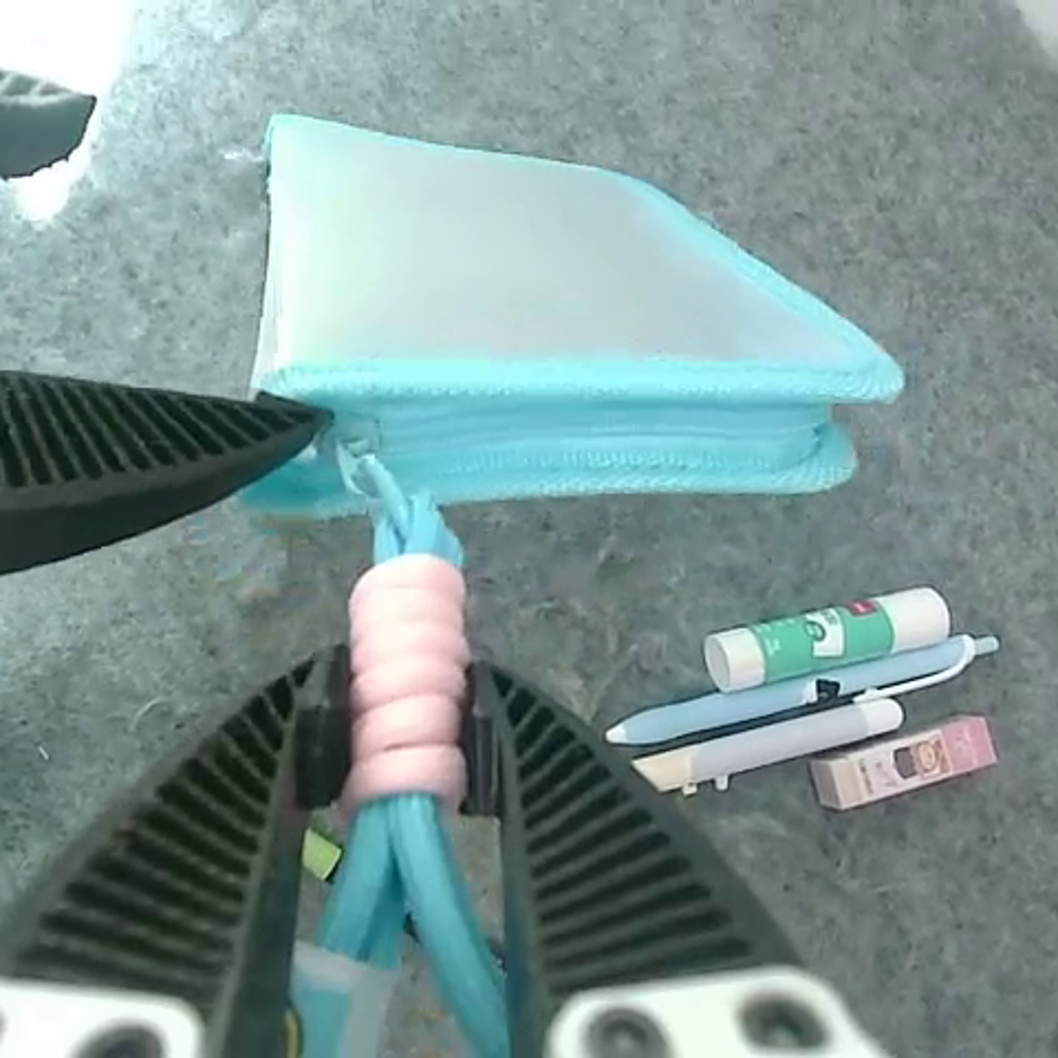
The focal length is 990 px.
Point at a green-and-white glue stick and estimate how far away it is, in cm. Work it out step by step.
Position in the image: (827, 635)
Opposite edges: (708, 665), (948, 610)
Apparent size = √((948 - 708)² + (665 - 610)²) = 246 px
Real size ≈ 8.6 cm
Distance = focal length × real size / apparent size = 990 × 8.6 / 246 = 34.6 cm
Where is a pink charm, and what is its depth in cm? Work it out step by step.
Position in the image: (413, 629)
Opposite edges: (404, 789), (412, 558)
Apparent size = √((412 - 404)² + (789 - 558)²) = 231 px
Real size ≈ 3.1 cm
Distance = focal length × real size / apparent size = 990 × 3.1 / 231 = 13.3 cm
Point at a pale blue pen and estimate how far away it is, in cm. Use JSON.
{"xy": [807, 691], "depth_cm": 33.7}
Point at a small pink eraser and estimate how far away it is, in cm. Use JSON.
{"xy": [907, 761], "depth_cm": 33.2}
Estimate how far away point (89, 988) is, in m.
0.077
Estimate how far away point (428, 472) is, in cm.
19.7
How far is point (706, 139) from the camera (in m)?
0.387
